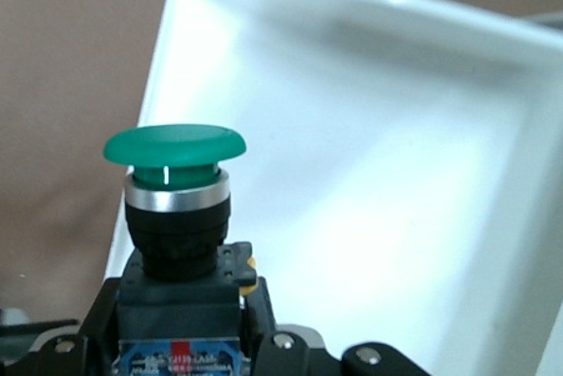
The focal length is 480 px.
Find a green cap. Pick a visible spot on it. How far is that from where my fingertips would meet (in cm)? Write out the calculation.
Where the fingertips would meet: at (184, 301), depth ≈ 16.4 cm
Green cap: at (176, 155), depth ≈ 12.5 cm
Ahead = object depth - fingertip depth = 12.5 - 16.4 = -3.9 cm
Right of the fingertips ≈ 0.1 cm
Down from the fingertips ≈ -5.2 cm
Total distance = √(ahead² + right² + down²) = √((-3.9)² + 0.1² + (-5.2)²) = 6.5 cm
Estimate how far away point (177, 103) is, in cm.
26.4
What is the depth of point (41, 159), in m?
0.299
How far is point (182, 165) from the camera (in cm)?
12.4
